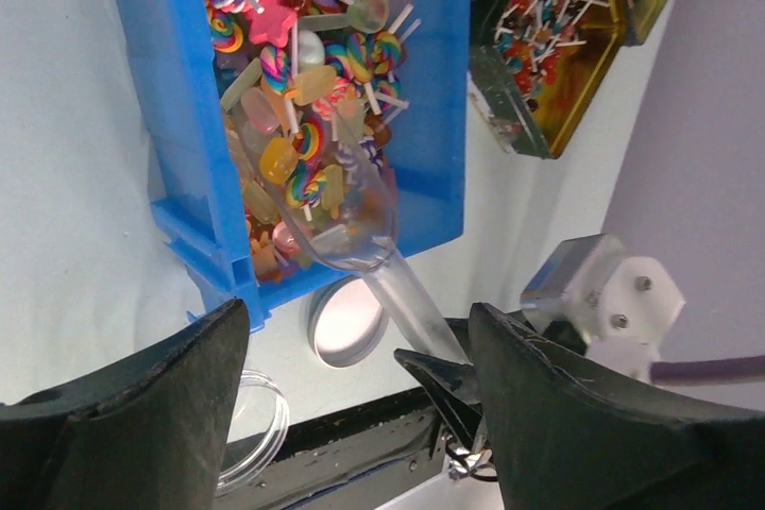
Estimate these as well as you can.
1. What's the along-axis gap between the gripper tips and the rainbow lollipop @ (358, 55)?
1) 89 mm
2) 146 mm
2
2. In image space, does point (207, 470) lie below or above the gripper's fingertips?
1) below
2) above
1
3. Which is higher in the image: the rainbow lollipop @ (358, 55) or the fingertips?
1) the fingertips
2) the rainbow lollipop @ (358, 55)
2
